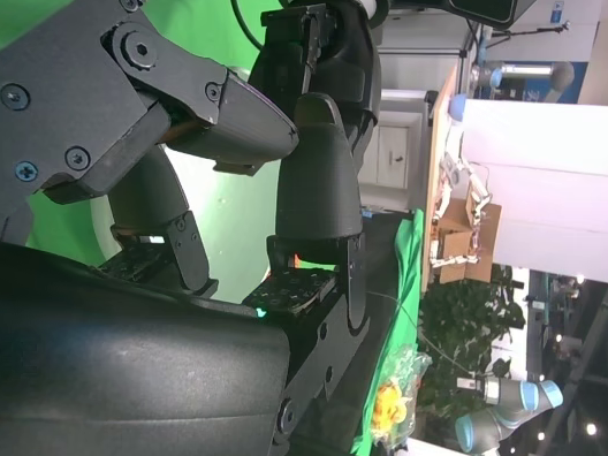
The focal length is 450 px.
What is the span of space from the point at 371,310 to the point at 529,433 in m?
5.749

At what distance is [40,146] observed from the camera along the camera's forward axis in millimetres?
94

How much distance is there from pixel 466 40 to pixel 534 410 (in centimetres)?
194.8

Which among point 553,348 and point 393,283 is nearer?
point 393,283

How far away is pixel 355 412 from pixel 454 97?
5.824ft

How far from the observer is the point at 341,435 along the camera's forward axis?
972 mm

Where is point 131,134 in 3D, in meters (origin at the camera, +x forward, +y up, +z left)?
(0.115, 0.024, 0.044)

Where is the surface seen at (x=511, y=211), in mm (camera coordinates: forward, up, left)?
(2660, 98, -1223)

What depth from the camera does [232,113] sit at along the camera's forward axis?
0.460 feet

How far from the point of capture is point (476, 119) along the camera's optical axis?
2.419m

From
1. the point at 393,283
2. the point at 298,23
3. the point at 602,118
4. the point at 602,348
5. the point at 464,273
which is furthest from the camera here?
the point at 602,348

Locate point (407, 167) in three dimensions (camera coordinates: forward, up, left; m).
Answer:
(2.400, 0.321, -0.546)

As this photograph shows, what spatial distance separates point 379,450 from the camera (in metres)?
1.142

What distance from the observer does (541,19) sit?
4.831m

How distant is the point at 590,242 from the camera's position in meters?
2.613

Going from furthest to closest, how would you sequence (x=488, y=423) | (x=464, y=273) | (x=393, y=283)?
(x=464, y=273) > (x=488, y=423) > (x=393, y=283)

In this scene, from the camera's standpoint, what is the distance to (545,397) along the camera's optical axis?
1.256m

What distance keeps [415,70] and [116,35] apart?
2.636m

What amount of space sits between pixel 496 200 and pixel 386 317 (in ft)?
5.826

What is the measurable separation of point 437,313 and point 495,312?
58.3 cm

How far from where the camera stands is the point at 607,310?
18.878ft

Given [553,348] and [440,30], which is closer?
[440,30]

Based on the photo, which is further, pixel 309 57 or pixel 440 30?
pixel 440 30
